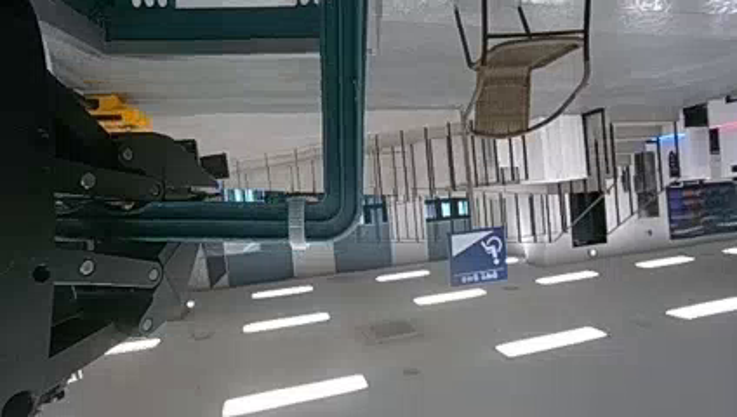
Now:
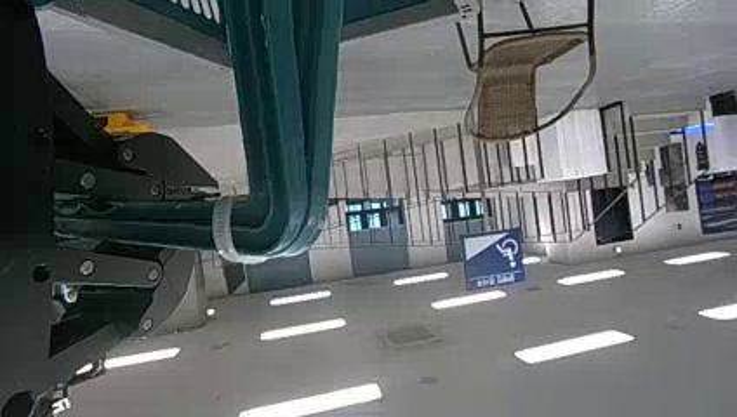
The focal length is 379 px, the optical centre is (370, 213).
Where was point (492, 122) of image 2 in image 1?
[489, 120]
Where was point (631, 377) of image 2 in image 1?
[605, 370]
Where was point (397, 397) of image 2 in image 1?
[381, 387]
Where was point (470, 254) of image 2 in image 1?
[456, 251]
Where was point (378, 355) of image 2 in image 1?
[362, 348]
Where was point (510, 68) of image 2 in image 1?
[508, 69]
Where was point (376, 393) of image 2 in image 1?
[362, 383]
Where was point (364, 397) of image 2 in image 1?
[350, 387]
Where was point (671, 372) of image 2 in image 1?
[641, 366]
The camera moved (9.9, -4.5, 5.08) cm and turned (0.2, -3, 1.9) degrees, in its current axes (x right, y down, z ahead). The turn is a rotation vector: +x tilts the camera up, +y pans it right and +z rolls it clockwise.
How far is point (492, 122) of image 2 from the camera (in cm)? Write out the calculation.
In image 1: (489, 120)
Lens distortion: small
With the camera's turn undone = (489, 120) rotated by (-0.2, 3, -1.9) degrees = (508, 115)
Parallax in x = 508 − 492 = 16 px
Pixels from centre = 508 − 370 = 138 px
Depth = (focal length × move right − pixels from centre × move ahead) / parallax = (379 × 9.9 − 138 × 5.08) / 16 = (3752.1 − 701.04) / 16 = 3051.06 / 16 = 190.7 cm
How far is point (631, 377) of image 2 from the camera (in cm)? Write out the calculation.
In image 1: (605, 370)
Lens distortion: small
With the camera's turn undone = (605, 370) rotated by (-0.2, 3, -1.9) degrees = (639, 369)
Parallax in x = 639 − 631 = 8 px, too small to triangulate
Depth ≈ 313.0 cm
